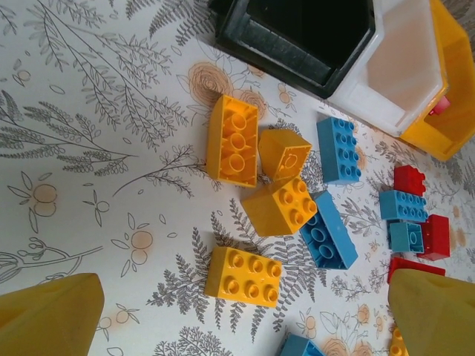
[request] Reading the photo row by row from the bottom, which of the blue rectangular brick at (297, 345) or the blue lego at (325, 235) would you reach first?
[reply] The blue rectangular brick
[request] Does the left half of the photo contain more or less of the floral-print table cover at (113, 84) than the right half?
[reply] More
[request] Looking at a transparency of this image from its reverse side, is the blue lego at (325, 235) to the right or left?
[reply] Left
